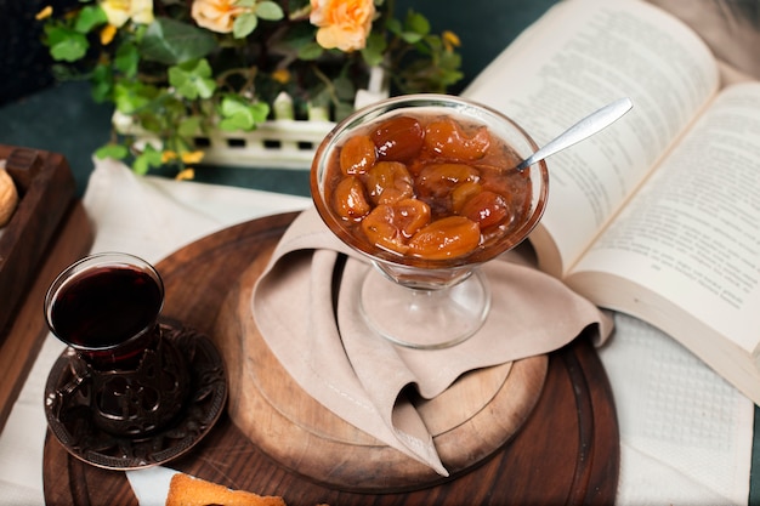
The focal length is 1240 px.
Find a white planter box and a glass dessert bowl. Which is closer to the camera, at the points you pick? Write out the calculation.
White planter box: pixel (267, 136), depth ~ 86.3 cm
Glass dessert bowl: pixel (427, 209), depth ~ 64.4 cm
Comparison: 64.4 < 86.3
Closer: glass dessert bowl
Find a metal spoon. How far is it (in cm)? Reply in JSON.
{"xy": [580, 131], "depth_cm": 68.1}
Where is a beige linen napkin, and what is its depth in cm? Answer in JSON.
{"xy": [383, 363], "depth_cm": 70.3}
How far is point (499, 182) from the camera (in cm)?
67.1
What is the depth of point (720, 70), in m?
0.89
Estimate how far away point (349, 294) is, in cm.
74.4
